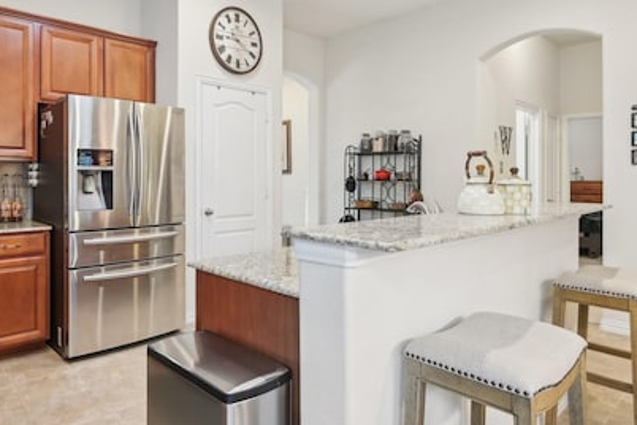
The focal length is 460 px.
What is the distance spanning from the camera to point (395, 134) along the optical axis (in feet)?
17.1

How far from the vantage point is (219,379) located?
1379 millimetres

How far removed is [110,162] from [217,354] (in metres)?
2.06

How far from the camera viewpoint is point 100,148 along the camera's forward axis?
9.82ft

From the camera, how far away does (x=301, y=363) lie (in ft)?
4.76

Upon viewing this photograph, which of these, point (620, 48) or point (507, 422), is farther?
point (620, 48)

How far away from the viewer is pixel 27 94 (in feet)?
9.98

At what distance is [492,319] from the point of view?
1.75m

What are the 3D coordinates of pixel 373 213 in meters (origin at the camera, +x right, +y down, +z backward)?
(0.59, -0.01, -5.53)

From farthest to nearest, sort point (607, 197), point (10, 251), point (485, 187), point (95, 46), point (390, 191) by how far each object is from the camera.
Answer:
point (390, 191) → point (607, 197) → point (95, 46) → point (10, 251) → point (485, 187)

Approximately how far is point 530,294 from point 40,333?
9.85ft

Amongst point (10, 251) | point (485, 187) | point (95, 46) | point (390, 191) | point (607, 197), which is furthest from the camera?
point (390, 191)

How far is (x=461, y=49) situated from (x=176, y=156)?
304 cm

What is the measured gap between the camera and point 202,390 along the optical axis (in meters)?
1.39

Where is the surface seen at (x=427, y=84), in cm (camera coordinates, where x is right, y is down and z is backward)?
(111, -136, -502)

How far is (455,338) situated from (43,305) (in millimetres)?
2765

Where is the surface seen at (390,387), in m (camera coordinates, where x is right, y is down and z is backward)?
(0.21, 0.53, -1.54)

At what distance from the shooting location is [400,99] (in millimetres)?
5228

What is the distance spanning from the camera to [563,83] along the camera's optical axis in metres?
7.39

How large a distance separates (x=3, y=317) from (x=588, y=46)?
25.8 ft

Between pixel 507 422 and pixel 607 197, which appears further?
pixel 607 197

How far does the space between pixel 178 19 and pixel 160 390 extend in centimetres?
299
